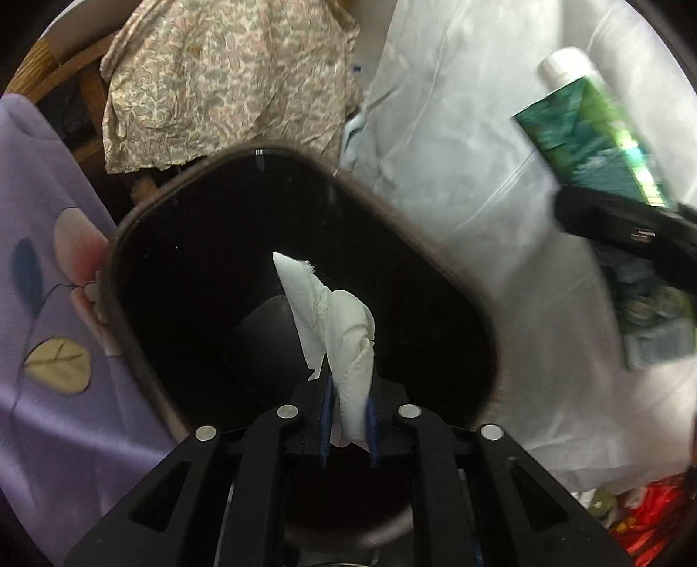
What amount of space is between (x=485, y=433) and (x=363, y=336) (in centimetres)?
5.5

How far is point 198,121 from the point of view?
425mm

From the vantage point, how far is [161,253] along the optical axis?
20.2cm

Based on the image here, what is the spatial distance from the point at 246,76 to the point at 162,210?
1.340 ft

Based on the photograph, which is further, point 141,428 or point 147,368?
point 147,368

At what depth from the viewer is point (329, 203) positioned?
224mm

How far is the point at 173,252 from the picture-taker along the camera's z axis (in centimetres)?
21.5

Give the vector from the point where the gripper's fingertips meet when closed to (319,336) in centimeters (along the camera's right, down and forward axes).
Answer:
(-1.4, -1.5, -0.6)

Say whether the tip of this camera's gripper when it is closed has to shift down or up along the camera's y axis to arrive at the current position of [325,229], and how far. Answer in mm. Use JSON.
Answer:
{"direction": "up", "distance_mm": 96}

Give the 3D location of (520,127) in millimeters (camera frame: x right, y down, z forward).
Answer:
(190, -184, 211)

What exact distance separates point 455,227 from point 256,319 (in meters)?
0.34

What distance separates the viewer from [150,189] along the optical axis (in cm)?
52.3

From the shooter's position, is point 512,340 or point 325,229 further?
point 512,340

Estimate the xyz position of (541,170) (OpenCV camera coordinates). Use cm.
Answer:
(21.2, -13.5, 21.7)

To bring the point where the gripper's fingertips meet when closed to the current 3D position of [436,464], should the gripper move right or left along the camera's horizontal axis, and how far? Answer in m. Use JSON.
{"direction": "right", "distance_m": 0.021}

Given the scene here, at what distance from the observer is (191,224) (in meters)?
0.22

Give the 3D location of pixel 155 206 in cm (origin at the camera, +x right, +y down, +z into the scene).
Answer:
(-16.3, -7.2, 17.3)

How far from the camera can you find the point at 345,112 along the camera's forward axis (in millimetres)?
577

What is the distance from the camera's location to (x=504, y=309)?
1.070ft

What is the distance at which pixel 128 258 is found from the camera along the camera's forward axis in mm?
162

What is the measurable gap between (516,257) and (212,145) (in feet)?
2.09

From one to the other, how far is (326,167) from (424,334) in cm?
16.9

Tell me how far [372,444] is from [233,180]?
0.24 m

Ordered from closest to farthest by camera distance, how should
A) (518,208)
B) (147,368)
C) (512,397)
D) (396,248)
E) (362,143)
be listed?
1. (147,368)
2. (396,248)
3. (518,208)
4. (512,397)
5. (362,143)

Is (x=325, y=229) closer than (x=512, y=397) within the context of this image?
Yes

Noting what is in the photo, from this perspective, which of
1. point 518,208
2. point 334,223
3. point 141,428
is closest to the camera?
point 141,428

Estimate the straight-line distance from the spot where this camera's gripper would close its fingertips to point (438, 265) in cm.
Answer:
9.8
